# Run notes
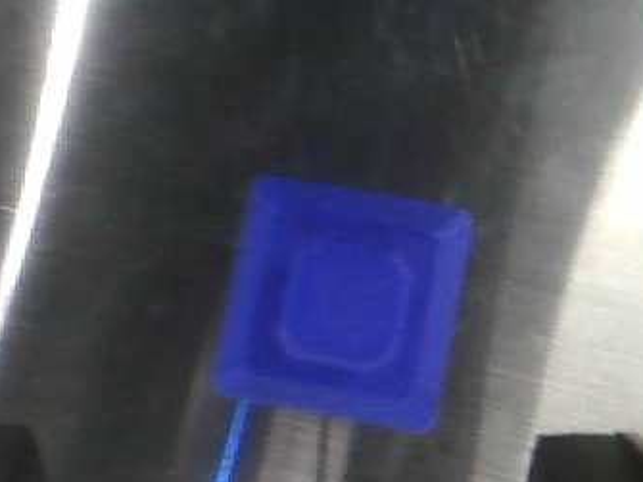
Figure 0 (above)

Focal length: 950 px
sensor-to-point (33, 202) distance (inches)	10.2
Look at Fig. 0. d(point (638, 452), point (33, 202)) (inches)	7.6
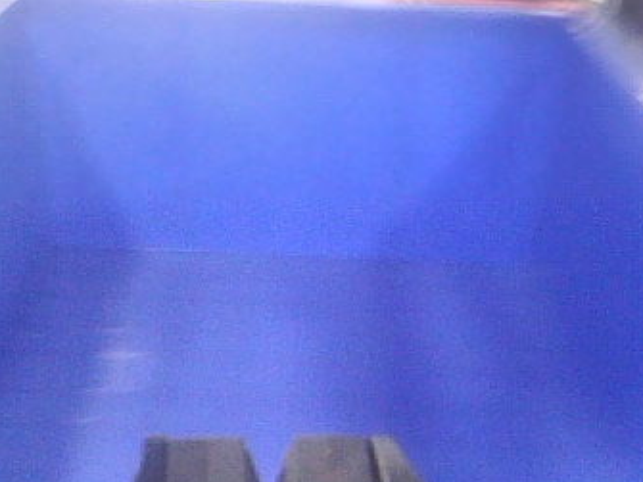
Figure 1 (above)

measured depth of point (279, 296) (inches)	22.1
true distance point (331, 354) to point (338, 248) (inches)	4.2
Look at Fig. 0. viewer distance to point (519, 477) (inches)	10.3
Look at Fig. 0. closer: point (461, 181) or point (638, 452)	point (638, 452)
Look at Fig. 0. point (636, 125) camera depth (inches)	10.6
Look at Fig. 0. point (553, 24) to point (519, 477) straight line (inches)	4.9
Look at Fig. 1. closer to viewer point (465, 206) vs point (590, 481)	point (590, 481)
